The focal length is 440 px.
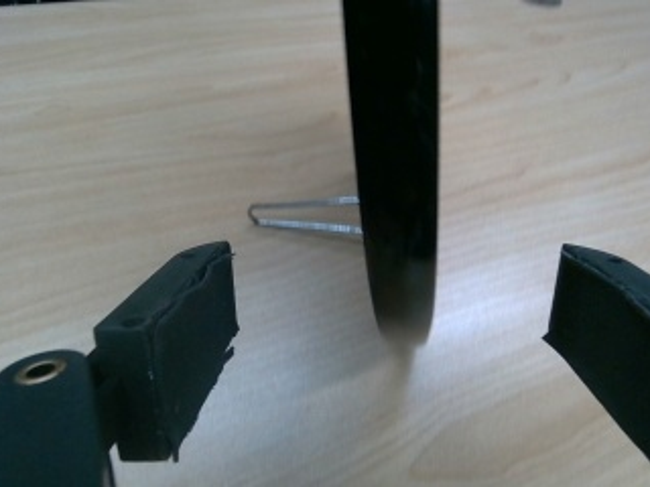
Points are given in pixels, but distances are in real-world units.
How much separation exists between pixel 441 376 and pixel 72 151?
9.57 inches

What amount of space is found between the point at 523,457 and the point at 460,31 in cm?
36.9

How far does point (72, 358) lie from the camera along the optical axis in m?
0.065

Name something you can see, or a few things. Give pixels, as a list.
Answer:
- thin wire stand [311, 226]

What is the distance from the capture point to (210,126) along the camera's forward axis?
289mm

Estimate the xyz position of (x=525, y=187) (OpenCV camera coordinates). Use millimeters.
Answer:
(121, -34, 259)

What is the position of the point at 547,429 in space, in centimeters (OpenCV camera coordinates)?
(8.8, 7.3, 16.8)

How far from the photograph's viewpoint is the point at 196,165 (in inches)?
10.36

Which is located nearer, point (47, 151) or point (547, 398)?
point (547, 398)

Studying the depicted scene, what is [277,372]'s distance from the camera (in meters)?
0.182

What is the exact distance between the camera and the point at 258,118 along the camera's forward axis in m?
0.296

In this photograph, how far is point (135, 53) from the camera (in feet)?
1.143

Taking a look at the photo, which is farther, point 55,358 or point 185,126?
point 185,126

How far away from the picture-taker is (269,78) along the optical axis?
1.087 ft

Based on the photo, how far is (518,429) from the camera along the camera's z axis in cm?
16.8

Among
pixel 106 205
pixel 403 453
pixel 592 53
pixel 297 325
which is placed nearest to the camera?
pixel 403 453

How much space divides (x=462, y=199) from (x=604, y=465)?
145 mm

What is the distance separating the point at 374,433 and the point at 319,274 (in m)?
0.077
